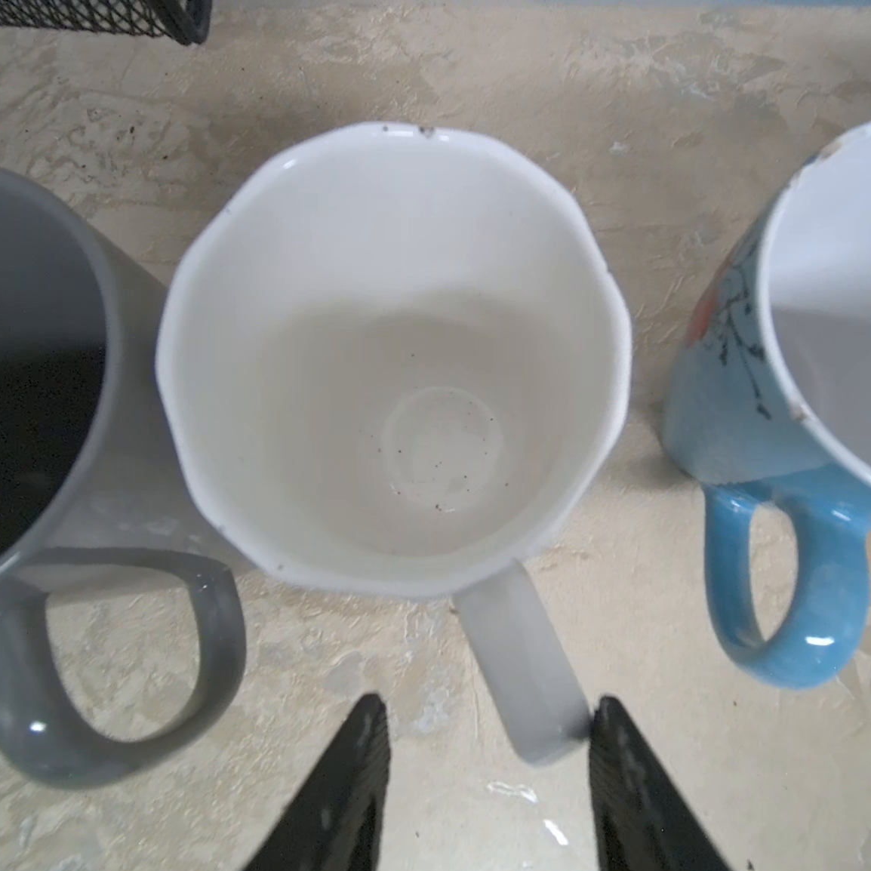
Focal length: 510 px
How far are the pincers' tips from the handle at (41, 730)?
82mm
